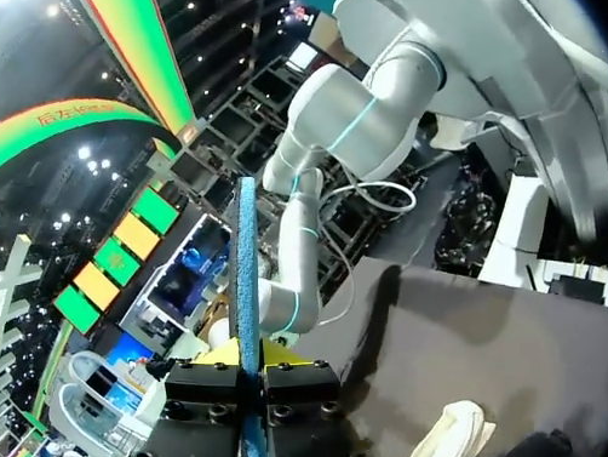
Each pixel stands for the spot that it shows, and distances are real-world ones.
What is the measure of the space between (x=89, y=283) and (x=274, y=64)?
7.166 m

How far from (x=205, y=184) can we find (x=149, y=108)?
436.4 cm

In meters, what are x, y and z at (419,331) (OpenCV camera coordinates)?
(0.297, 0.245, 0.556)

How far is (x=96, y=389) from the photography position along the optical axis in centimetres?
333.9

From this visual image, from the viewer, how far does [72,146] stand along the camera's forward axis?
3.310 metres

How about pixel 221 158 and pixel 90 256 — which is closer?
pixel 221 158

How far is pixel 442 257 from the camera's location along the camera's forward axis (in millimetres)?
1505

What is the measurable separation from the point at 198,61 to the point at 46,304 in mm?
8242

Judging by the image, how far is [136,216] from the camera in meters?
5.890

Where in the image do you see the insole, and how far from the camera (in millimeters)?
(245,270), 100 millimeters

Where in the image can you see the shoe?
(442,446)

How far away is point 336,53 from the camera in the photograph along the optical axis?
228.56 inches

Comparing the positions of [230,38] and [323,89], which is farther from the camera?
[230,38]

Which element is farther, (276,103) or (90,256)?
(90,256)

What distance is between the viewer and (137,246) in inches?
232.42

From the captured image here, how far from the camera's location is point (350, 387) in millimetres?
589

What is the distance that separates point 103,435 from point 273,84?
22.005 ft

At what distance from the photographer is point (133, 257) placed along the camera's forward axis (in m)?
5.885

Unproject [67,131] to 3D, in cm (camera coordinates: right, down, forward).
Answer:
(-390.0, -179.6, 272.3)
